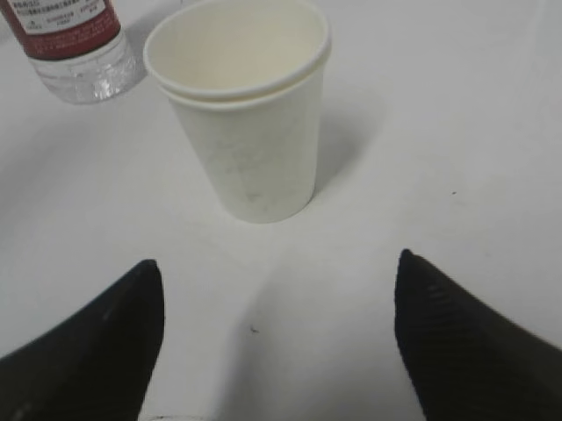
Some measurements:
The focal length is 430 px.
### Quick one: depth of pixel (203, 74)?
Approximately 196 millimeters.

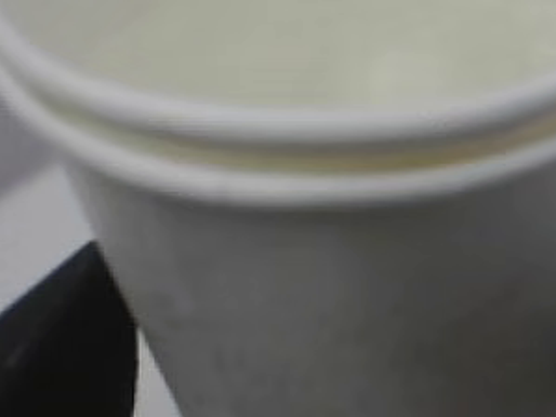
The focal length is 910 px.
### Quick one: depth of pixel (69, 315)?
Approximately 102 millimeters.

